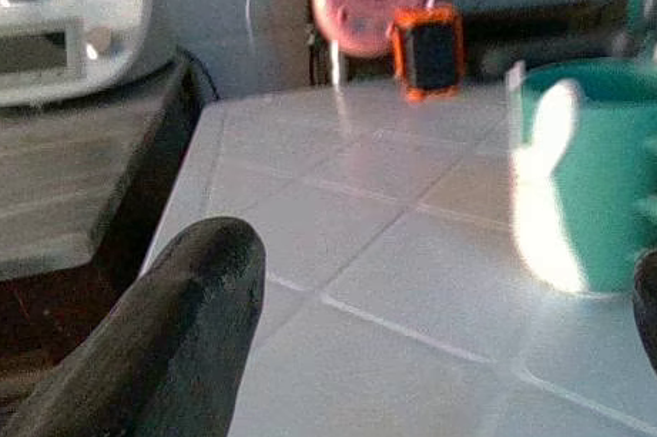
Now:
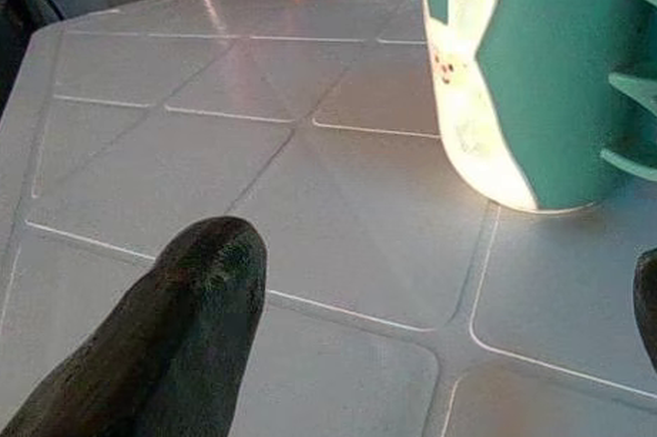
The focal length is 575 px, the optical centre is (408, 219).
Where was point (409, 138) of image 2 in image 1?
[492, 225]
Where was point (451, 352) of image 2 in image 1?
[503, 377]
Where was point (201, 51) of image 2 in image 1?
[335, 139]
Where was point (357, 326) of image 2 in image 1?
[438, 351]
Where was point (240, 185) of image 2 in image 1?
[360, 244]
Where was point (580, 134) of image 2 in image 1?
[617, 238]
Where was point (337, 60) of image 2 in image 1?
[443, 160]
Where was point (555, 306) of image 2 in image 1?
[584, 359]
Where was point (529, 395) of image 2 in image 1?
[555, 412]
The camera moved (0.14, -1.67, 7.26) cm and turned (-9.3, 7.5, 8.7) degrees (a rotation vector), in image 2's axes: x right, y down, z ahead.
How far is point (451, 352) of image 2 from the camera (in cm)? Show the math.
Same point in image 1: (503, 377)
Lens distortion: small
Without the rotation = (503, 377) rotated by (9.3, -7.5, -8.7) degrees = (440, 269)
Parallax in y = 269 − 352 = -83 px
Pixels from centre = 269 − 219 = 50 px
Depth = (focal length × move down − pixels from centre × move ahead) / parallax = (575 × (-1.67) − 50 × 7.26) / (-83) = (-960.25 − 363) / (-83) = -1323.25 / (-83) = 15.9 cm
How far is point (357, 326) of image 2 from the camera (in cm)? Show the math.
Same point in image 1: (438, 351)
Lens distortion: small
Without the rotation = (438, 351) rotated by (9.3, -7.5, -8.7) degrees = (375, 255)
Parallax in y = 255 − 326 = -71 px
Pixels from centre = 255 − 219 = 36 px
Depth = (focal length × move down − pixels from centre × move ahead) / parallax = (575 × (-1.67) − 36 × 7.26) / (-71) = (-960.25 − 261.36) / (-71) = -1221.61 / (-71) = 17.2 cm
